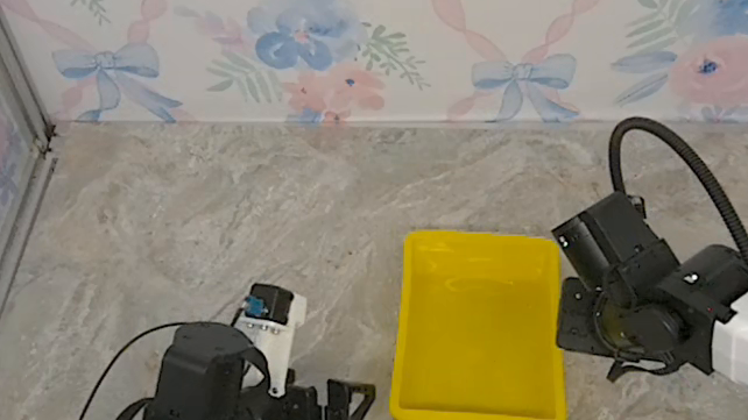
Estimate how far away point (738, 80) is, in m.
1.202
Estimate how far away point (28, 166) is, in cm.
125.1
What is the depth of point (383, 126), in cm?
123.3
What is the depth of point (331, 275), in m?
1.071
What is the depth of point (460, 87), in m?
1.207
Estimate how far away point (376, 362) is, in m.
1.000
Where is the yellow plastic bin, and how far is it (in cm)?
(478, 365), 99.4 cm
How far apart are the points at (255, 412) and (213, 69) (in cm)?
61.0
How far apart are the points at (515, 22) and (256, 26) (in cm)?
33.8
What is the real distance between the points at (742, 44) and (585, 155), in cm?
25.0
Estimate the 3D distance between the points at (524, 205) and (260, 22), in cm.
41.9
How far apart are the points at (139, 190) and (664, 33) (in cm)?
72.5
